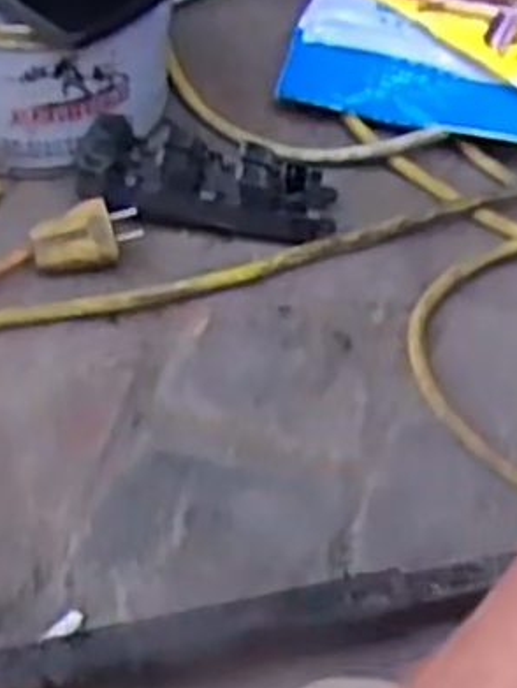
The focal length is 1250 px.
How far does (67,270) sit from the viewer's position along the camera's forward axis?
65.2cm

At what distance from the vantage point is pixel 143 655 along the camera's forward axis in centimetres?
50.5

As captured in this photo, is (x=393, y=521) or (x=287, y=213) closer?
(x=393, y=521)

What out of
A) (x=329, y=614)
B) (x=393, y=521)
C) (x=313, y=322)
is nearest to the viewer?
(x=329, y=614)

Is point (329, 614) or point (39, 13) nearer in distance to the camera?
point (329, 614)

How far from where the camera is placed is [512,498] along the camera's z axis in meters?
0.579

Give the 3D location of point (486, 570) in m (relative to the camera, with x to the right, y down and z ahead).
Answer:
(0.099, 0.098, 0.543)

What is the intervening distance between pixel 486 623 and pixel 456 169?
426mm

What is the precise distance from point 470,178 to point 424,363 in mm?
150

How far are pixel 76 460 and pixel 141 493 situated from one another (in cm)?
3.7

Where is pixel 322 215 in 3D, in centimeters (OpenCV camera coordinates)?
(3.5, -6.9, 66.9)

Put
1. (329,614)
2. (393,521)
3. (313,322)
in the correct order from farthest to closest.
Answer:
(313,322) > (393,521) > (329,614)

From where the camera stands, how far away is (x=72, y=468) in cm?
58.8

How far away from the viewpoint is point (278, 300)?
653mm

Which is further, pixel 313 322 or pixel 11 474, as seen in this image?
pixel 313 322

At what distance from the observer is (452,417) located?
608mm

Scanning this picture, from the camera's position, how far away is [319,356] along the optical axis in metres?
0.638

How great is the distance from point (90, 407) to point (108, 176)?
0.126 metres

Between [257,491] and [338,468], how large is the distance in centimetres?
4.1

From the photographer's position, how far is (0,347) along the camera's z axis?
0.630 metres

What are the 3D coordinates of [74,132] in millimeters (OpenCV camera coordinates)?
(-100, -115, 681)

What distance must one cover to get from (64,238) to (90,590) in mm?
190

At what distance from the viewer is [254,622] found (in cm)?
51.6
